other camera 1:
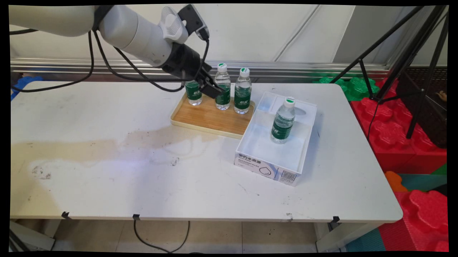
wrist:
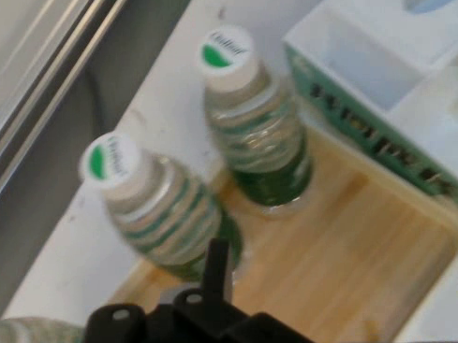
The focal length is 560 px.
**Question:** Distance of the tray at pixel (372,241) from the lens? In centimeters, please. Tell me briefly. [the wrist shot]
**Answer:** The tray at pixel (372,241) lies at roughly 42.2 cm from the camera.

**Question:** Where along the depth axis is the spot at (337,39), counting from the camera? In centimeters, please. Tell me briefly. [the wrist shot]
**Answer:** Along the camera's viewing axis, the spot at (337,39) is 44.7 cm out.

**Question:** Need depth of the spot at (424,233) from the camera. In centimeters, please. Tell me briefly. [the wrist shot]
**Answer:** The distance from the camera to the spot at (424,233) is 41.3 cm.

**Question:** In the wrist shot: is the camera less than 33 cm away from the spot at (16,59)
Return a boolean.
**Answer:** false

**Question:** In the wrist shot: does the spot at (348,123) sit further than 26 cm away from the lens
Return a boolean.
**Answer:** true

